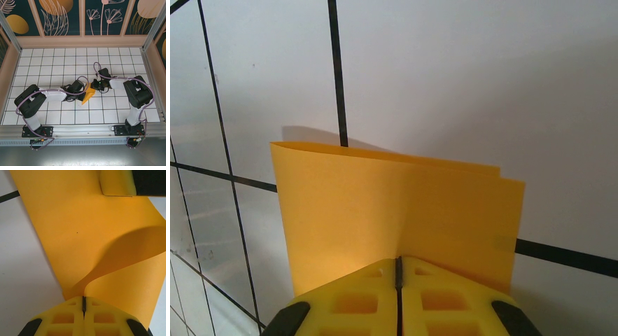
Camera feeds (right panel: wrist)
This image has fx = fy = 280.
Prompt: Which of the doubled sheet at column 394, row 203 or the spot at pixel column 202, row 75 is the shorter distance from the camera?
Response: the doubled sheet at column 394, row 203

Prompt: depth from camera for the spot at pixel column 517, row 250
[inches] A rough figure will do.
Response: 3 in

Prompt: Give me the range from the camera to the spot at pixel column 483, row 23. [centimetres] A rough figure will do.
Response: 6 cm

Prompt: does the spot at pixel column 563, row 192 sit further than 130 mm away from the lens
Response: no

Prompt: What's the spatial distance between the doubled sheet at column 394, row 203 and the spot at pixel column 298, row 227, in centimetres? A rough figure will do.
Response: 6 cm

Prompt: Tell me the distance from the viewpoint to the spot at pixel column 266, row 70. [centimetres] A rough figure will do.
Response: 12 cm

